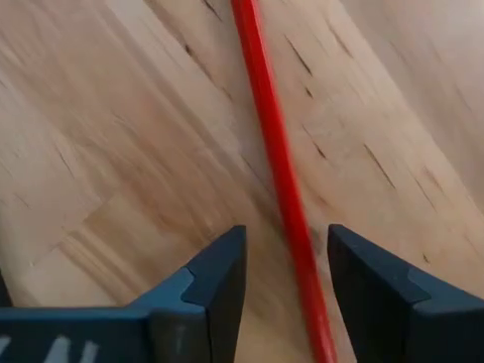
TCP correction for the thin red pencil near (244, 19): 0.015 meters left and 0.067 meters up
forward reach from fingertips to the thin red pencil near (244, 19): 0.008 meters
